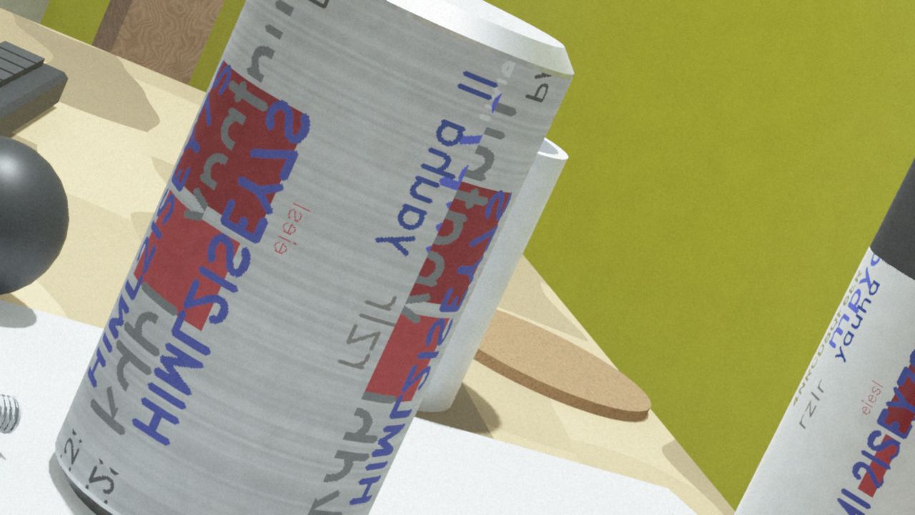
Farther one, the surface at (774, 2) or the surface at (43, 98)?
Of the surface at (774, 2) and the surface at (43, 98), the one with the larger depth is the surface at (774, 2).
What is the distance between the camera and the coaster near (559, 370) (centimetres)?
The distance between the lens and the coaster near (559, 370) is 70.5 cm.
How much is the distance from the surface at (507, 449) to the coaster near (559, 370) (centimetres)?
As the crow flies, the surface at (507, 449) to the coaster near (559, 370) is 11.7 cm.
